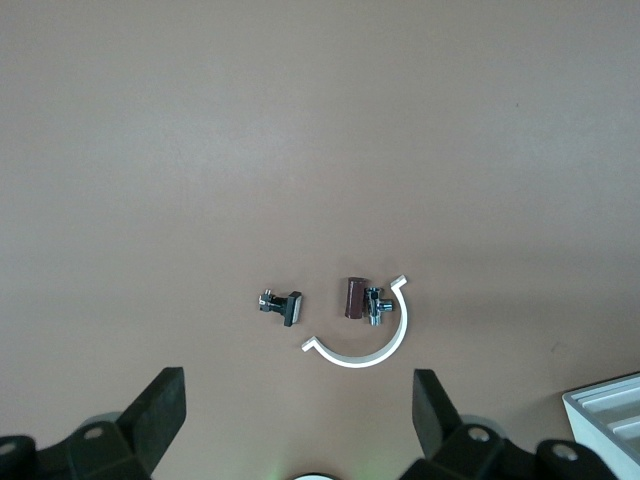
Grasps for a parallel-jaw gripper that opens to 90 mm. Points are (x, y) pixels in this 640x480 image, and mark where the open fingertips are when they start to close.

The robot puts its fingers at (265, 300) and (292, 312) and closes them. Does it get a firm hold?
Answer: No

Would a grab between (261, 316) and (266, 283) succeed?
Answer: Yes

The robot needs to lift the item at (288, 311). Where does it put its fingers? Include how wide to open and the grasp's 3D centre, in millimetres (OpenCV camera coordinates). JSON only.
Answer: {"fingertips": [[278, 326], [291, 283]], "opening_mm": 74, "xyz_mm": [-61, 98, 624]}

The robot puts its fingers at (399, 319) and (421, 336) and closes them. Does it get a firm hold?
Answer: No

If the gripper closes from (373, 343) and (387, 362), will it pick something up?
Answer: Yes

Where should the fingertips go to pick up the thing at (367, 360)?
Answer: [[374, 340], [392, 361]]

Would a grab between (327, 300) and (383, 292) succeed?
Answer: No

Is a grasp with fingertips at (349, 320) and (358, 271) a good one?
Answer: Yes

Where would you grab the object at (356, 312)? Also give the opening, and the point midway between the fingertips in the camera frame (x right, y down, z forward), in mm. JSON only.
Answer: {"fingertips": [[352, 322], [358, 269]], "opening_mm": 88, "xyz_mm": [51, 83, 616]}

